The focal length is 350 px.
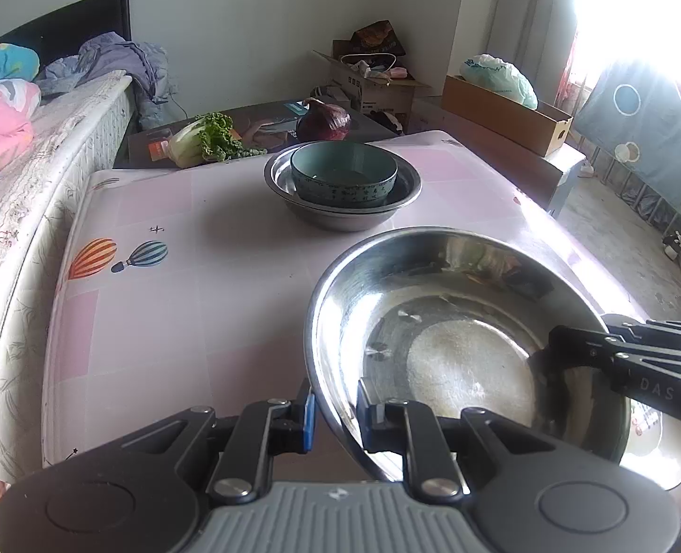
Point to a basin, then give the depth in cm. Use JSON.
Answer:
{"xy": [381, 209], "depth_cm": 32.7}

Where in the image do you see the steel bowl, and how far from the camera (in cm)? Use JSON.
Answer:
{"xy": [452, 340], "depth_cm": 20.4}

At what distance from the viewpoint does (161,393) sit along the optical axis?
0.22 m

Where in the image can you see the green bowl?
(343, 176)

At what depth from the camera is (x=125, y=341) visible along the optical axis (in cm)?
25.0

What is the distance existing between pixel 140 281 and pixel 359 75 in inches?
61.70

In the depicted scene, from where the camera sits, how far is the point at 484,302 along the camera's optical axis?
0.22 metres

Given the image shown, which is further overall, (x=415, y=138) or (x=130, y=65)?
(x=130, y=65)

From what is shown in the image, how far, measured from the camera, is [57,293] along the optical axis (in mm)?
293

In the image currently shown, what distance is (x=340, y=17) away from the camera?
149.8 centimetres

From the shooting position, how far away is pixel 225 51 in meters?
1.44

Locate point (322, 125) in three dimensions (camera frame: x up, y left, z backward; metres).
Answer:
(0.269, 0.031, -0.583)

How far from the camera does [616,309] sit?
0.33 m

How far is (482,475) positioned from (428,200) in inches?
15.84

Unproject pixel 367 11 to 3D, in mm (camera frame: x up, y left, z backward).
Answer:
(1445, -149, -1498)

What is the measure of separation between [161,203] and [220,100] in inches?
60.71

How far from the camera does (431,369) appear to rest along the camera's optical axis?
0.19m

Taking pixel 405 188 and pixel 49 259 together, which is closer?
pixel 405 188

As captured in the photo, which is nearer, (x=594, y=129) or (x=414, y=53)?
(x=414, y=53)

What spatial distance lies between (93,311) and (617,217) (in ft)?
7.74
